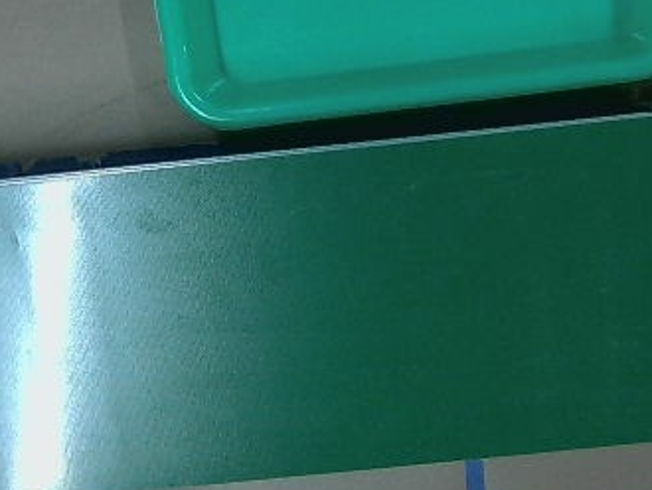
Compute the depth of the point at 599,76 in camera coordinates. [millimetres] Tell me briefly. Roughly 428 millimeters from the viewpoint.
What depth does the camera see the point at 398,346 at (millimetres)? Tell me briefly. Depth: 420 millimeters.
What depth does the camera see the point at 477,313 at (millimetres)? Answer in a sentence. Its depth is about 412 millimeters.
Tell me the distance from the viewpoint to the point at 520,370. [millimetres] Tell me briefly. Roughly 416 millimeters from the viewpoint.
